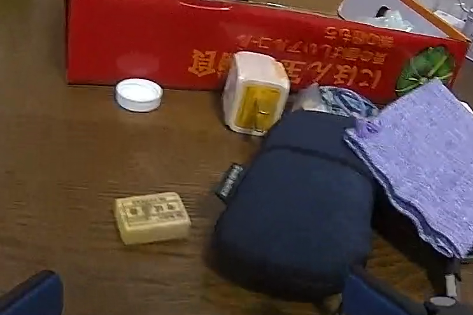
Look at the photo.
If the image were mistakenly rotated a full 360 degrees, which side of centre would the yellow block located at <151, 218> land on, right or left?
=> left
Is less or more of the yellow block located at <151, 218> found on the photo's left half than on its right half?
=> more
